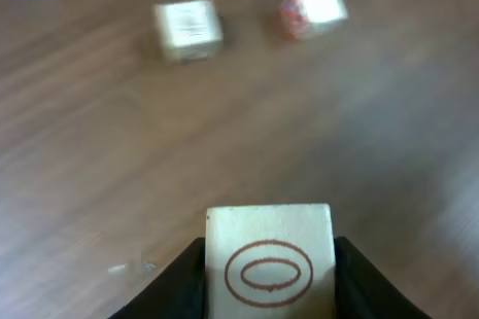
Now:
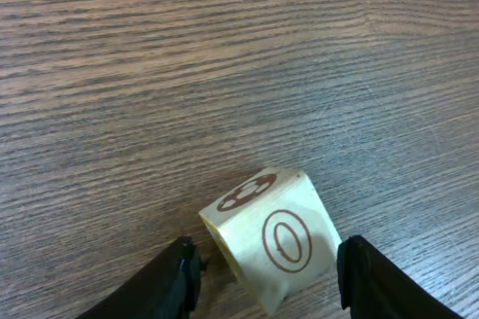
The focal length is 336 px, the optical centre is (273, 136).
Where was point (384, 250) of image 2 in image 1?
[473, 151]
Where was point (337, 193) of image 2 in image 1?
[443, 132]
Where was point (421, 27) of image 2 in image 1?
[454, 38]
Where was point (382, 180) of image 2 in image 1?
[461, 119]
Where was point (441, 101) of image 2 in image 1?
[476, 71]
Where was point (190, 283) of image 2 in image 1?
on the gripper
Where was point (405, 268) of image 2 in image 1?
out of view
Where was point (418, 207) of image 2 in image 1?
out of view
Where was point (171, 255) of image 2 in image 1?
on the gripper
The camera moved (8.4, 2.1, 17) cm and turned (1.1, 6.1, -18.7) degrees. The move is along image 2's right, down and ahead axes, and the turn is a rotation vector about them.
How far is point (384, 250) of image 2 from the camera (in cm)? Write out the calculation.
Same point in image 1: (473, 151)
Lens distortion: small
With the camera's turn undone = (473, 151) rotated by (-1.1, -6.1, 18.7) degrees = (413, 211)
Disparity in y = 211 − 250 = -39 px
Pixels from centre = 211 − 136 = 75 px
Depth = (focal length × move down − pixels from centre × move ahead) / disparity = (336 × 2.1 − 75 × 17) / (-39) = (705.6 − 1275) / (-39) = -569.4 / (-39) = 14.6 cm
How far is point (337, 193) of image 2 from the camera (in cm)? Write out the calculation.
Same point in image 1: (443, 132)
Lens distortion: small
With the camera's turn undone = (443, 132) rotated by (-1.1, -6.1, 18.7) degrees = (393, 185)
Disparity in x = 393 − 337 = 56 px
Pixels from centre = 393 − 273 = 120 px
Depth = (focal length × move right − pixels from centre × move ahead) / disparity = (336 × 8.4 − 120 × 17) / 56 = (2822.4 − 2040) / 56 = 782.4 / 56 = 14.0 cm
